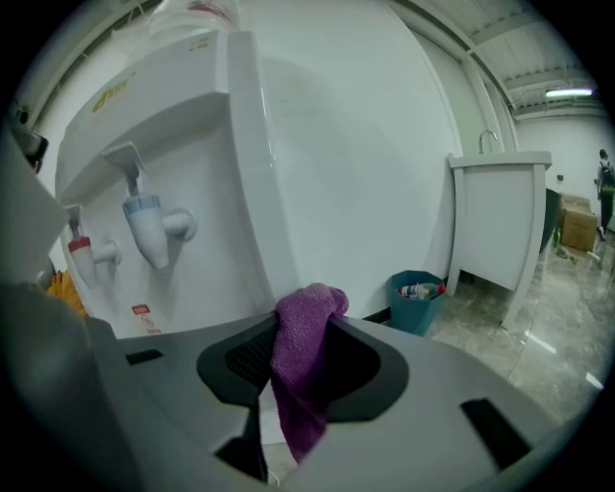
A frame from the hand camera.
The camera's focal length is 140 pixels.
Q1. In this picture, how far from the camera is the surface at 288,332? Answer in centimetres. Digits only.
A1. 8.4

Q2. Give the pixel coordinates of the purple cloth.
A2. 306,374

